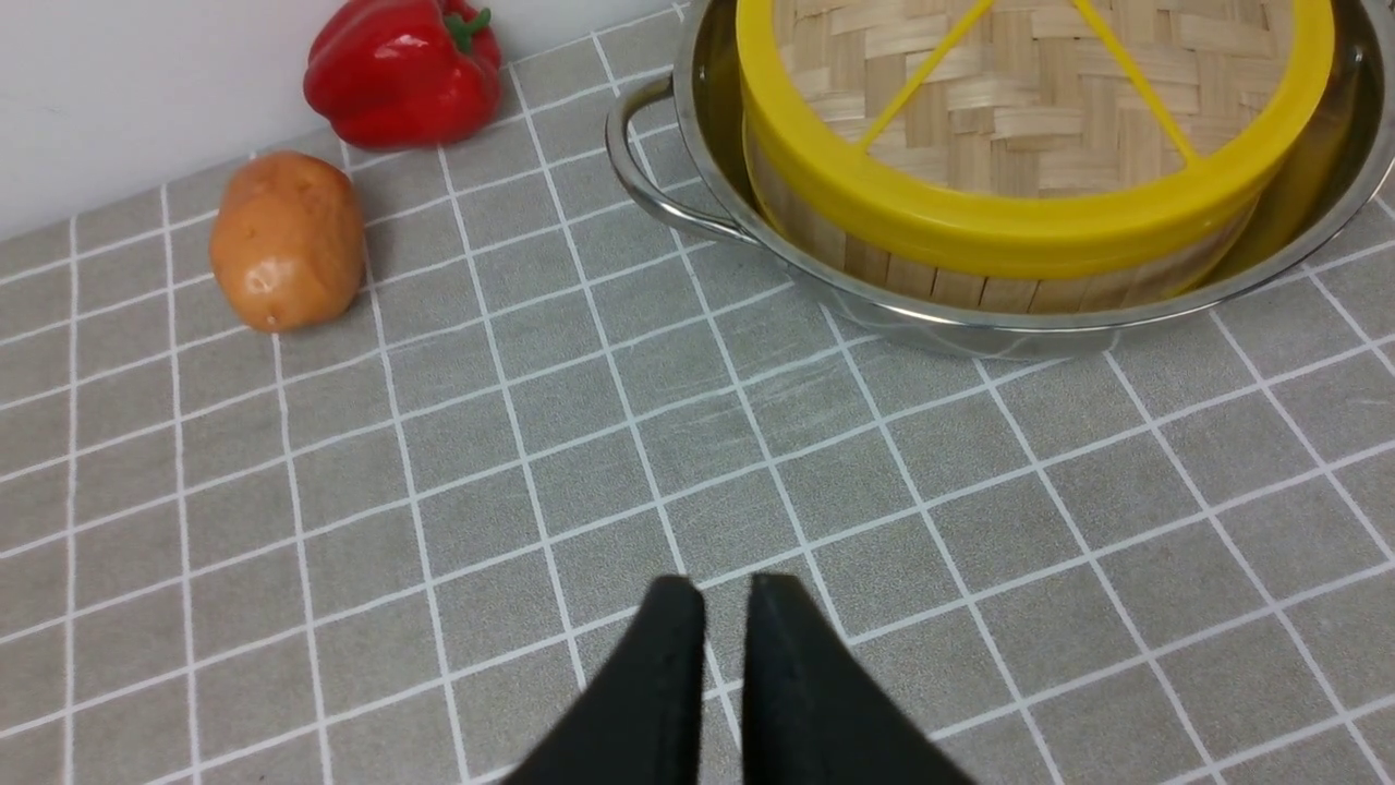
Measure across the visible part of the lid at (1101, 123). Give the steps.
Actual span ≈ 19.1 cm
Edges: (756, 123), (1305, 123)
Span in pixels = 1305 − 756 = 549 px
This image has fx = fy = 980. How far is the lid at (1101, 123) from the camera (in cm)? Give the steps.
Depth = focal length × actual span ÷ span in pixels = 980 × 19.1 ÷ 549 = 34.1 cm
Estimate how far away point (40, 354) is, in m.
0.461
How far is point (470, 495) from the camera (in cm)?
40.0
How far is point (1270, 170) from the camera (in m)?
0.344
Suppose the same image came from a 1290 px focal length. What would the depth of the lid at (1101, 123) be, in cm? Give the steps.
Depth = focal length × actual span ÷ span in pixels = 1290 × 19.1 ÷ 549 = 44.9 cm
